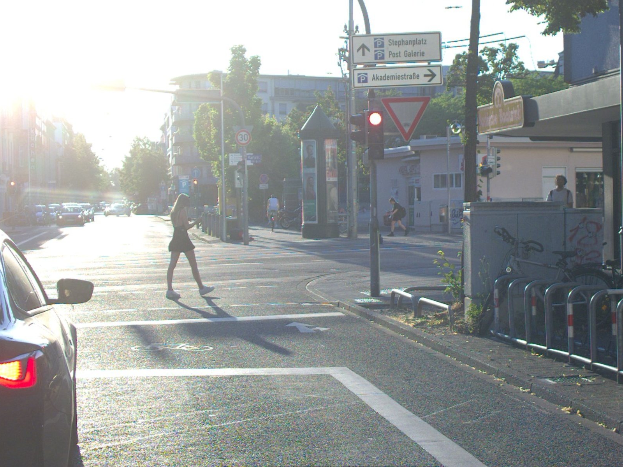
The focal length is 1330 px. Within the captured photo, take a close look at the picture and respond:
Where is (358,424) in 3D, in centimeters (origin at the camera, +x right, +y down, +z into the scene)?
(33, 136, 954)

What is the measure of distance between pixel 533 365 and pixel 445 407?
7.45ft

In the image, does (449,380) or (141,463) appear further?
(449,380)

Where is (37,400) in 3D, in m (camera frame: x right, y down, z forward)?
(-1.01, 0.61, 4.93)

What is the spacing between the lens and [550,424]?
9.58 meters

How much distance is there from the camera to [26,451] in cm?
474

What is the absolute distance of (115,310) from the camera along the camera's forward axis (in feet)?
65.2

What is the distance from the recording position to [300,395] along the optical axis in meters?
11.0

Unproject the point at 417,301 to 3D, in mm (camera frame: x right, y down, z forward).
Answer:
(1639, 1031, 20485)

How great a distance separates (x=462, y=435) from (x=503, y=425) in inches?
19.7

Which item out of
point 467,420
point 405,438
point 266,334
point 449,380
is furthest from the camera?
point 266,334

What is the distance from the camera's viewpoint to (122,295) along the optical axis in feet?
77.0

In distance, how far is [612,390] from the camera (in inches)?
425

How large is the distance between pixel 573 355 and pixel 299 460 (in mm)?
4944

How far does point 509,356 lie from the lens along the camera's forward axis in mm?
13216

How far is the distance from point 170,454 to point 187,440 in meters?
0.47

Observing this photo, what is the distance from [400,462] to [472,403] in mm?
2676

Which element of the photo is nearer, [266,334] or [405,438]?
[405,438]

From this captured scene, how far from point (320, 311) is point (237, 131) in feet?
134

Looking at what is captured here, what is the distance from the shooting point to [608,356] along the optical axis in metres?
12.8

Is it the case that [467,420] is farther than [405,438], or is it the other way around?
[467,420]

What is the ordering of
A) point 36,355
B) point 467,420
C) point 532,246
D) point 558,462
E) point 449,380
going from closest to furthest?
point 36,355
point 558,462
point 467,420
point 449,380
point 532,246

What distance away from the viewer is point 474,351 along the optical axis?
13.7m
